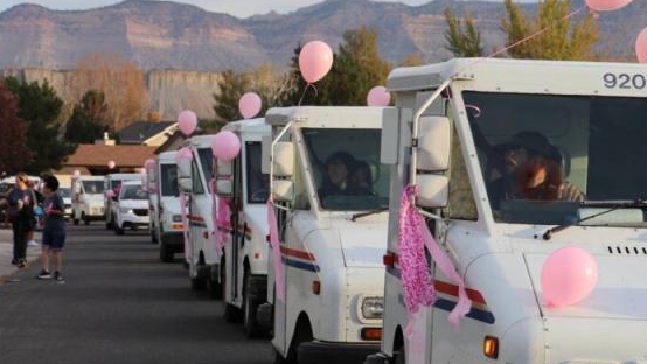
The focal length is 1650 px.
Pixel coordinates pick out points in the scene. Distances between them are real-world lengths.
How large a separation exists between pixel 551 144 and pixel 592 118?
0.29 m

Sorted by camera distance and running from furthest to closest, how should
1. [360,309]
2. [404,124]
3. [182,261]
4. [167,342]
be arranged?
[182,261], [167,342], [360,309], [404,124]

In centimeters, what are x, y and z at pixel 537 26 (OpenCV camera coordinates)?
(483, -351, 3753)

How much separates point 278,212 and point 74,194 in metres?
52.9

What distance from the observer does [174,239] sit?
33027 mm

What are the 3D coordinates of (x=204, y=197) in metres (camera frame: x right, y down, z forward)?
(-1.73, 0.23, 23.98)

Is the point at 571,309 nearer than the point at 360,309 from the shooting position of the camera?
Yes

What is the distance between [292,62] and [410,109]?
2431 inches

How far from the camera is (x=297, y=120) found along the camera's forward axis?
48.0 ft

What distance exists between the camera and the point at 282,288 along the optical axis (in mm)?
14222

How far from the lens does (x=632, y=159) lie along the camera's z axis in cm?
872

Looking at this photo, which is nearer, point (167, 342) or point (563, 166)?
point (563, 166)

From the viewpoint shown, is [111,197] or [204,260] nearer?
[204,260]

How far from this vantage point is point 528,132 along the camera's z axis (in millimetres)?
8724

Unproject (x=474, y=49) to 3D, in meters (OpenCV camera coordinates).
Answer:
(3.99, -3.49, 43.79)

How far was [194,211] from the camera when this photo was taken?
24.3m

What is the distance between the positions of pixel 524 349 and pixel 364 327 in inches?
203

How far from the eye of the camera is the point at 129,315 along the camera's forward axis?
20.7 meters

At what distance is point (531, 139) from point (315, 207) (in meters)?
5.49

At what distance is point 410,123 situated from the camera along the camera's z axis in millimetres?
9561

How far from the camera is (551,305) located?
24.9ft

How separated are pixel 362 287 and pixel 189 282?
14.7 meters

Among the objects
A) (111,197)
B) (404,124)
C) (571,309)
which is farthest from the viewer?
(111,197)
